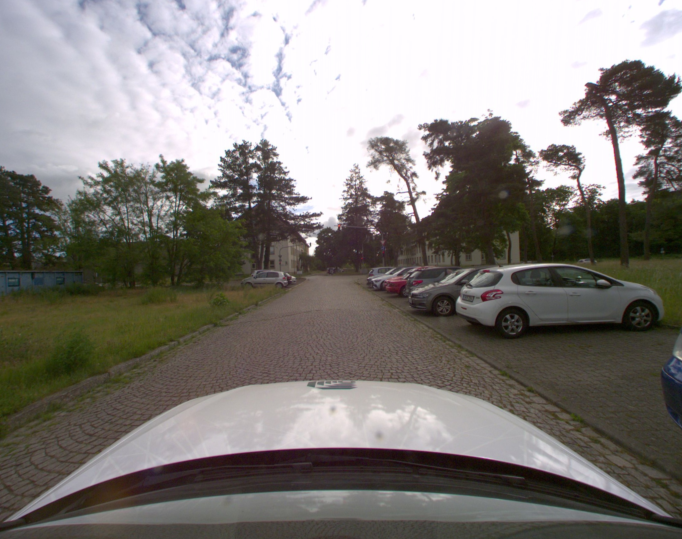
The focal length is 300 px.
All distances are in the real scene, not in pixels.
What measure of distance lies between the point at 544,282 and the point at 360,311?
17.6ft

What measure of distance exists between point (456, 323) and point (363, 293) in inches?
404

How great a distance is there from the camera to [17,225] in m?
41.7

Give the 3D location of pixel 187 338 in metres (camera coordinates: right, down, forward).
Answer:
(-3.71, 1.63, 6.99)

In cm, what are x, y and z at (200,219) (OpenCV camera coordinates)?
(-1095, -386, 2255)

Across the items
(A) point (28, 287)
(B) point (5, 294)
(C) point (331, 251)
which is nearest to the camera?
(B) point (5, 294)

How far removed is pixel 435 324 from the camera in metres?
7.93

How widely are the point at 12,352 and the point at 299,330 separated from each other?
509cm

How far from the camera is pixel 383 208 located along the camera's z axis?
63136 millimetres

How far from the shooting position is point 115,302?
14.2m

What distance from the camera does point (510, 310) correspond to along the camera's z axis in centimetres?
625

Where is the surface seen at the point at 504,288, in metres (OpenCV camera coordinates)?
(3.39, 0.40, 6.34)

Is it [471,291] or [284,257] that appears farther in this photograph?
[284,257]

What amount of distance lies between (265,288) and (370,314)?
12802 millimetres

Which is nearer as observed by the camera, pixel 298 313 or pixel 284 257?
pixel 298 313

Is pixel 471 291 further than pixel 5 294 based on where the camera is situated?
No

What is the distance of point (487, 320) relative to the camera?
632cm

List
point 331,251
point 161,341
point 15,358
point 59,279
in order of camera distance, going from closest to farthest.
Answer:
point 15,358 → point 161,341 → point 59,279 → point 331,251

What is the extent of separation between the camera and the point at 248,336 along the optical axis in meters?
6.96

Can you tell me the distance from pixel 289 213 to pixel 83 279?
2526 cm

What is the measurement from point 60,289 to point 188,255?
7479 millimetres

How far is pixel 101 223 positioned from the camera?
21502 millimetres

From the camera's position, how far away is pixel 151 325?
7.60 metres
